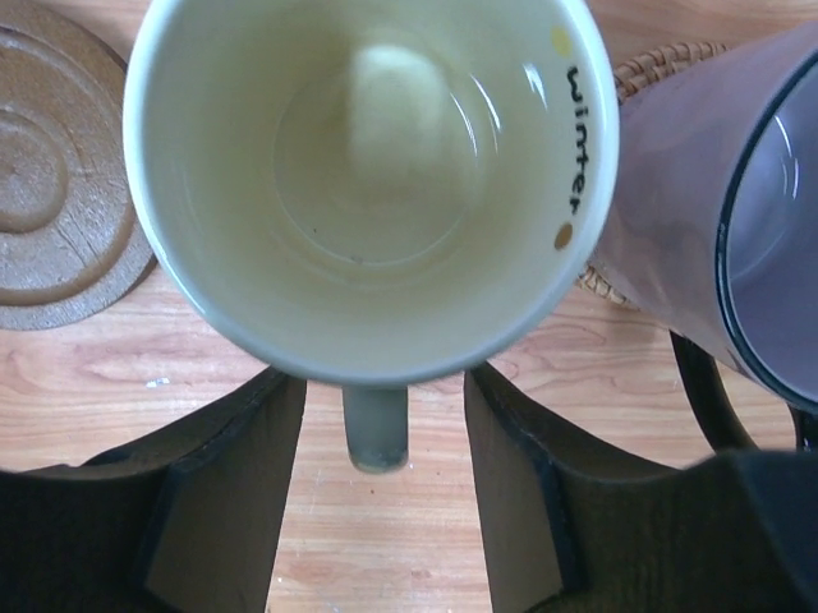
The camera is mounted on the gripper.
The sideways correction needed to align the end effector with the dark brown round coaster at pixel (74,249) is 109 mm to the left.
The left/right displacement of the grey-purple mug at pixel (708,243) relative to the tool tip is 68 mm to the right.
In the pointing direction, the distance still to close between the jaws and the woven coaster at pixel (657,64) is 96 mm.
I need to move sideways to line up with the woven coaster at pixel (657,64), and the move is 96 mm to the right.
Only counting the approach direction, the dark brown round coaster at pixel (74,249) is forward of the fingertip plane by 44 mm.
